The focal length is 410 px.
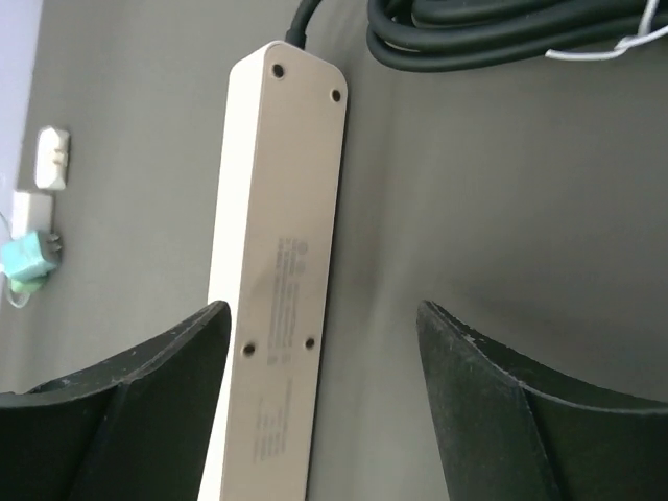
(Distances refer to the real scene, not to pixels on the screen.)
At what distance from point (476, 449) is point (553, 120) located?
0.349 feet

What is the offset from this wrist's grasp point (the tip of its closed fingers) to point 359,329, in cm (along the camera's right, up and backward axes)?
(1.5, -1.3, -3.3)

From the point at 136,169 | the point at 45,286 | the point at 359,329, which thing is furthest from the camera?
the point at 45,286

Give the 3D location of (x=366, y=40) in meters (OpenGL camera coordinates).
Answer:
(0.014, 0.089, -0.169)

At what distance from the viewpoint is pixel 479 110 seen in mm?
151

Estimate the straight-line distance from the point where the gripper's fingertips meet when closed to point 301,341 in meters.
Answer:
0.036

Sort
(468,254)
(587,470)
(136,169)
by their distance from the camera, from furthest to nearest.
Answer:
1. (136,169)
2. (468,254)
3. (587,470)

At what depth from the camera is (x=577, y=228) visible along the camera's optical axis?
0.423 ft

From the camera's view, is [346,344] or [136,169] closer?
[346,344]

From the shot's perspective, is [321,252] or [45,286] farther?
[45,286]

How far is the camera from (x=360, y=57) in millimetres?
188

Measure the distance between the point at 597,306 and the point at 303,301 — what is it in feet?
0.355

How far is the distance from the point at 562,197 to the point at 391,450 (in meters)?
0.117

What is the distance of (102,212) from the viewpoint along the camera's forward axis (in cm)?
37.4

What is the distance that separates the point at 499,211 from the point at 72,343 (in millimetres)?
433

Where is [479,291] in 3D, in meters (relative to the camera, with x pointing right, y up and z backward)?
(0.053, -0.014, -0.148)

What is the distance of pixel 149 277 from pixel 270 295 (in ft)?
0.597

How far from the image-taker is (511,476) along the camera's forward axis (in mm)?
72

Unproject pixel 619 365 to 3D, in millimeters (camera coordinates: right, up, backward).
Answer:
(85, -33, -120)

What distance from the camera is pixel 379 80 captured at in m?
0.181

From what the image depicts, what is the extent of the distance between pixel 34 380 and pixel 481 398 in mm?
574

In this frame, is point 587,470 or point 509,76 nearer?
point 587,470

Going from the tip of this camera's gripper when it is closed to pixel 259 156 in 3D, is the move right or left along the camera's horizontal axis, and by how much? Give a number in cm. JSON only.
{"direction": "left", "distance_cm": 2.6}

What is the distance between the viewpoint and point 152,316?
30.3 cm

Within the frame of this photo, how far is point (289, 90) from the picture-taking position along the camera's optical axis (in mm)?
168

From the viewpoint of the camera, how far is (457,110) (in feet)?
0.513

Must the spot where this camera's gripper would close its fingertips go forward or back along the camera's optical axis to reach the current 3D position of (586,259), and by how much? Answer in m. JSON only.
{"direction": "back", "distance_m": 0.022}
